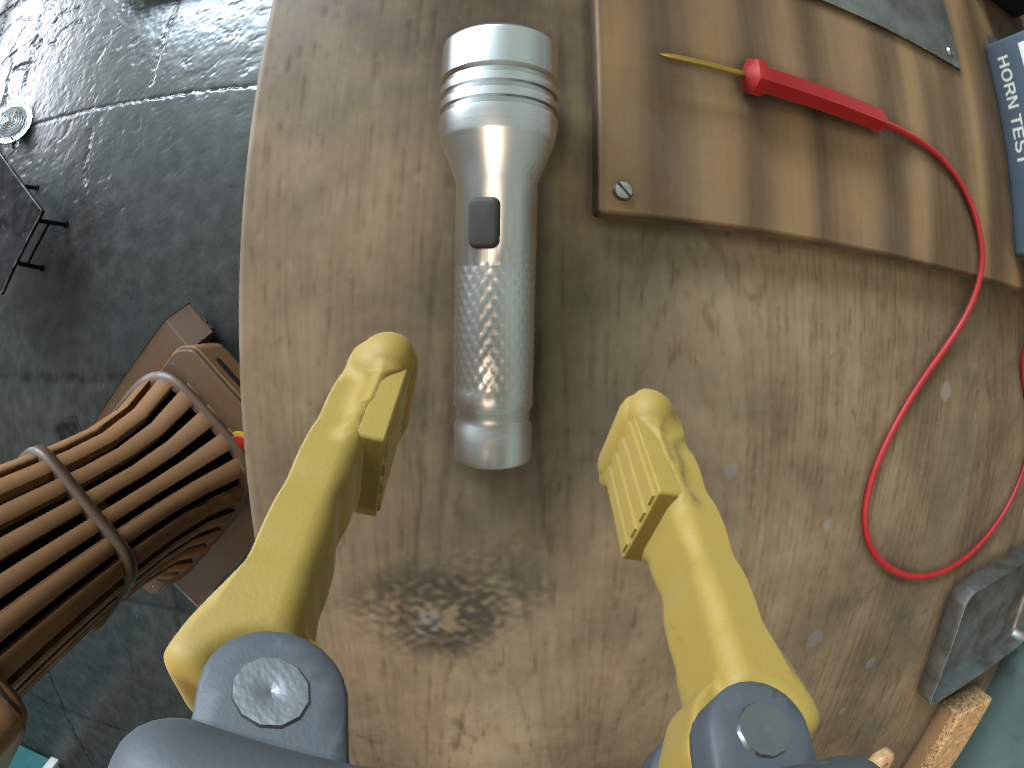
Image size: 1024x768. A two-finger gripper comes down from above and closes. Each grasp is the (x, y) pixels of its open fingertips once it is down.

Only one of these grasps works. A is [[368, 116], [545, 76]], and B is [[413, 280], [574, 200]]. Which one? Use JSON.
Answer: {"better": "B", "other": "off_balance"}

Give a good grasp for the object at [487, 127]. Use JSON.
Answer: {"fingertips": [[428, 254], [558, 256]]}

